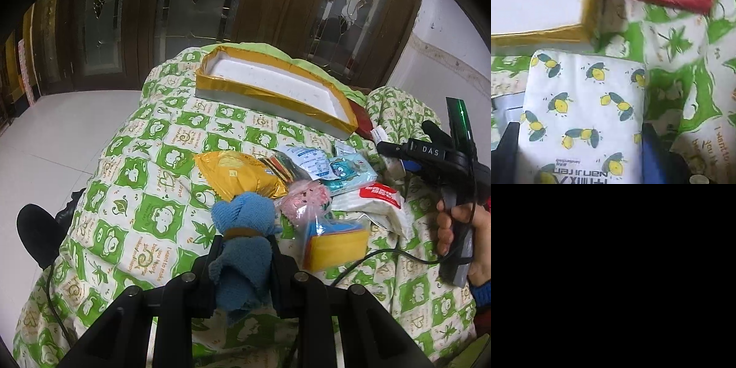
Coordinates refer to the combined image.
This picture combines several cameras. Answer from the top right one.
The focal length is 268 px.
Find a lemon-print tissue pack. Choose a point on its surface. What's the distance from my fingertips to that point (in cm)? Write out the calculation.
Where the fingertips would meet: at (580, 132), depth ≈ 12.9 cm
Lemon-print tissue pack: at (583, 133), depth ≈ 10.5 cm
Forward = object depth − fingertip depth = 10.5 − 12.9 = -2.4 cm
Right of the fingertips ≈ 0.1 cm
Down from the fingertips ≈ -0.7 cm
Distance = √(forward² + right² + down²) = √((-2.4)² + 0.1² + (-0.7)²) = 2.5 cm
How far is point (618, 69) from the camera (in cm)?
12.0
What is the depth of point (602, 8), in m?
0.23
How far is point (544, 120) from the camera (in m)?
0.11
